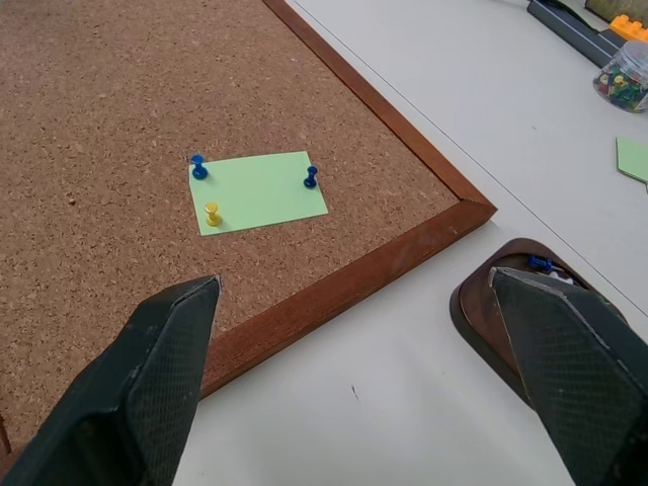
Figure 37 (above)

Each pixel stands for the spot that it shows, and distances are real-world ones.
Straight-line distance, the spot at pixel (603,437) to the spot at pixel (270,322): 14.6 centimeters.
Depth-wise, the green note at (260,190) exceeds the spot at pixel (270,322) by 4.3 centimeters.
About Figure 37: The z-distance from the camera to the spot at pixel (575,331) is 7.0 centimeters.
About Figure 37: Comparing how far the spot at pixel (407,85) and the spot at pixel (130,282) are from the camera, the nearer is the spot at pixel (130,282).
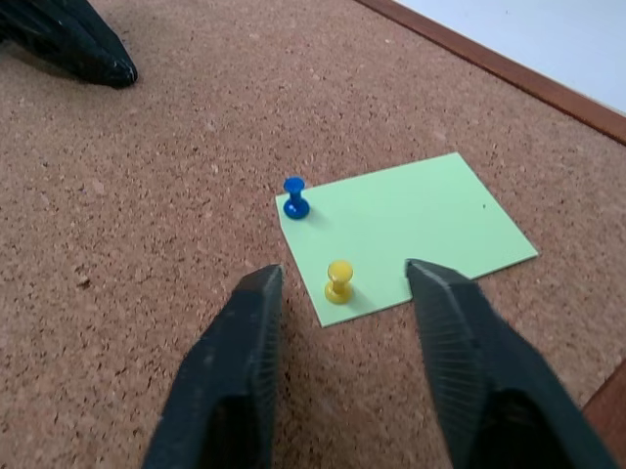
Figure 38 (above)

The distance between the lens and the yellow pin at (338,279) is 10.3 centimeters.
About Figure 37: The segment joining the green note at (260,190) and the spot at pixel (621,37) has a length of 45.8 centimeters.
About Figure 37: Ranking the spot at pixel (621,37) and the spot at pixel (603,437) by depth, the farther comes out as the spot at pixel (621,37).
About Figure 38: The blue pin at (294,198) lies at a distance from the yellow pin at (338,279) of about 3.5 centimeters.
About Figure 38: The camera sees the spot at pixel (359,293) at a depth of 11.4 centimeters.
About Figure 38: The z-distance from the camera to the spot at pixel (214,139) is 15.6 centimeters.
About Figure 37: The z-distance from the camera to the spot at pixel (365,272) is 21.8 centimeters.
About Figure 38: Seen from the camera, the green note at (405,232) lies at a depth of 12.9 centimeters.
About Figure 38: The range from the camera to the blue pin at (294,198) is 12.5 centimeters.
